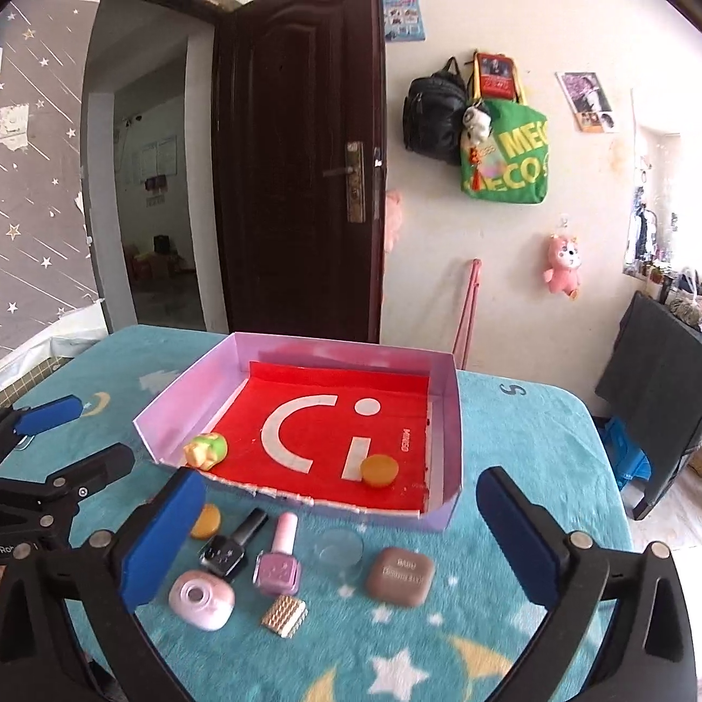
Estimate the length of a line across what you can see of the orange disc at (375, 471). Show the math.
Actual size ~ 3.6 cm
Opposite edges: (360, 471), (398, 471)
Size in the image = 398 - 360 = 38 px
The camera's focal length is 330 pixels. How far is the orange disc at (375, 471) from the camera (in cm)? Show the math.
Depth = focal length * actual size / size in the image = 330 * 3.6 / 38 = 31.3 cm
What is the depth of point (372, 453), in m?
0.348
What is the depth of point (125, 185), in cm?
350.3
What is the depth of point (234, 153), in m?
1.067
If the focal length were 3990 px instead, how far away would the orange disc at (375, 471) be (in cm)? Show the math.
Depth = focal length * actual size / size in the image = 3990 * 3.6 / 38 = 378.0 cm
